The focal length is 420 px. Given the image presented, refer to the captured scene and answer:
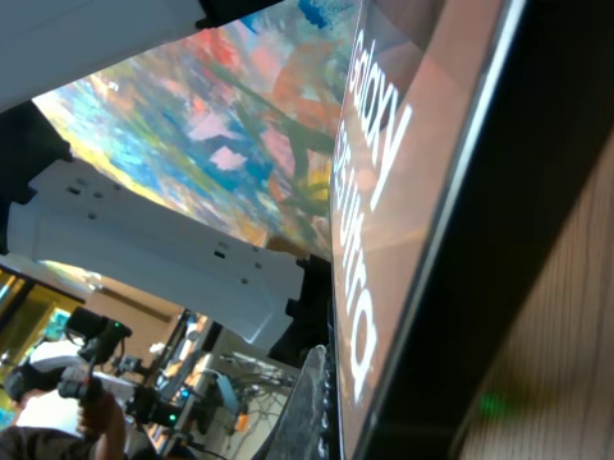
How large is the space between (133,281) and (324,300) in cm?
13.6

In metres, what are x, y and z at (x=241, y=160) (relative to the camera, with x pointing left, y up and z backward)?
(0.201, 0.216, -1.303)

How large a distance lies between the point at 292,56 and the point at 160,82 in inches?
17.13

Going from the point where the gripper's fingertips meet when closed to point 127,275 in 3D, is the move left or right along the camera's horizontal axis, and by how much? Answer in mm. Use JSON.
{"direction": "left", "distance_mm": 127}

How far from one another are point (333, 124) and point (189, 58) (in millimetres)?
378

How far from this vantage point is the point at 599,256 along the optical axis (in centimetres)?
28.6

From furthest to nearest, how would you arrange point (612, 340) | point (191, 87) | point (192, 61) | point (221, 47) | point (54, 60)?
point (191, 87), point (192, 61), point (221, 47), point (612, 340), point (54, 60)

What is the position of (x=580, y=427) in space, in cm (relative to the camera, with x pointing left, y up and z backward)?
(-16.8, -12.2, -24.3)

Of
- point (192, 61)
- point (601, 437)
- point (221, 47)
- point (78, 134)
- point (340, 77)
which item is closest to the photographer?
point (601, 437)

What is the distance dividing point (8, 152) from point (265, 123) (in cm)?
87.7

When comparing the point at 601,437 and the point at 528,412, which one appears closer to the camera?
the point at 601,437

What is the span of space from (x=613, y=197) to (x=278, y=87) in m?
0.81

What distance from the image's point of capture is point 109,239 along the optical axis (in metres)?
0.28

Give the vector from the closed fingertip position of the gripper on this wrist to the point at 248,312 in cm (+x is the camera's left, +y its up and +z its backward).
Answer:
(4.8, -2.5, -20.9)

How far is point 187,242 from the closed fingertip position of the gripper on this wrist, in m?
0.23

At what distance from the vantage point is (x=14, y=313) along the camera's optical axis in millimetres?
4373

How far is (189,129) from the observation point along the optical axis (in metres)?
1.26

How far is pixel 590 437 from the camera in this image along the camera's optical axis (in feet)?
0.77

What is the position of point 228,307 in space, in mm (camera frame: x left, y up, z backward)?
(56, -55, -302)

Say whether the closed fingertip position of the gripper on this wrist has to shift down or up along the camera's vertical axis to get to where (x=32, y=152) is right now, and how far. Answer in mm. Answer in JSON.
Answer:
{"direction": "up", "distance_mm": 84}

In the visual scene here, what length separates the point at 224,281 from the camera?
29.7 centimetres

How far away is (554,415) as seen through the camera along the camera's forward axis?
0.26m

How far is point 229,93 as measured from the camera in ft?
3.50

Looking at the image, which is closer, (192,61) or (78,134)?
(192,61)

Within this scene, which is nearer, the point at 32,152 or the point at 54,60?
the point at 54,60

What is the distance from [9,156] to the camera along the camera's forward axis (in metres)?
0.27

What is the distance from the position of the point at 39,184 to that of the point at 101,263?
0.06m
